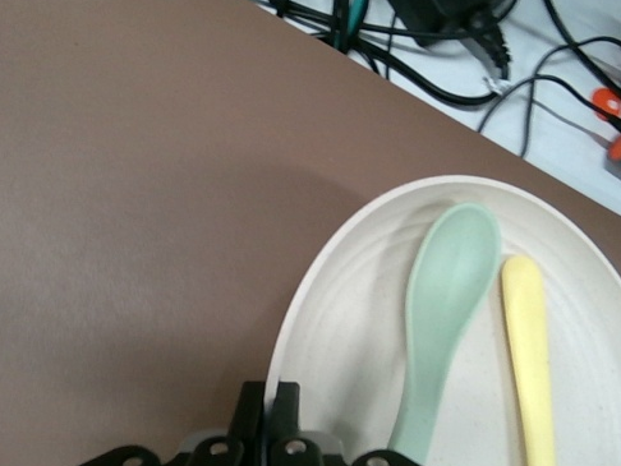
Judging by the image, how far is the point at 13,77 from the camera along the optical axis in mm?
262

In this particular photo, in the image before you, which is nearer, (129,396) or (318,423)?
(318,423)

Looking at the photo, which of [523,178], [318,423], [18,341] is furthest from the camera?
[523,178]

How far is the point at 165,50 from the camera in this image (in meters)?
0.288

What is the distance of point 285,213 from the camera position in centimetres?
28.6

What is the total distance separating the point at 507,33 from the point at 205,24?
229 millimetres

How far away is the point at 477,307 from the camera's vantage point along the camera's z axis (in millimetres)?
203

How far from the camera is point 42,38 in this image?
271 mm

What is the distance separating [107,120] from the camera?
0.270 metres

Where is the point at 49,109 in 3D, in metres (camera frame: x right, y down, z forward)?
(-0.140, -0.067, 0.263)

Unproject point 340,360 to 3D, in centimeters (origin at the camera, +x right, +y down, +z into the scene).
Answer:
(1.1, 4.8, 18.6)

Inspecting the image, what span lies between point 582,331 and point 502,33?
25.3cm

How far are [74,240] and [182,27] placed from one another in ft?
0.461

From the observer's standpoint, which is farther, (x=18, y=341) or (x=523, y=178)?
(x=523, y=178)

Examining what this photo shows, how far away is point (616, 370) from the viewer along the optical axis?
0.215 metres

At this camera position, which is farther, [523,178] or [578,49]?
[578,49]

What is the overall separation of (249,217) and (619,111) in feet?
1.001

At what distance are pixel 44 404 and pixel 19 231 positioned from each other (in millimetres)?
86

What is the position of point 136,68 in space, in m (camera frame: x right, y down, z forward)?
(-0.099, -0.094, 0.281)

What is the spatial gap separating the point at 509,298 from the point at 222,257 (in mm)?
146

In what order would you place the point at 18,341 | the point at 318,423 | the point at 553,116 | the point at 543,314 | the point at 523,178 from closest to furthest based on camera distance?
the point at 318,423 < the point at 543,314 < the point at 18,341 < the point at 523,178 < the point at 553,116

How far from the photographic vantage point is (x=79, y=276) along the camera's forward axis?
248 mm

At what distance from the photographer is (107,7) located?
0.285 m
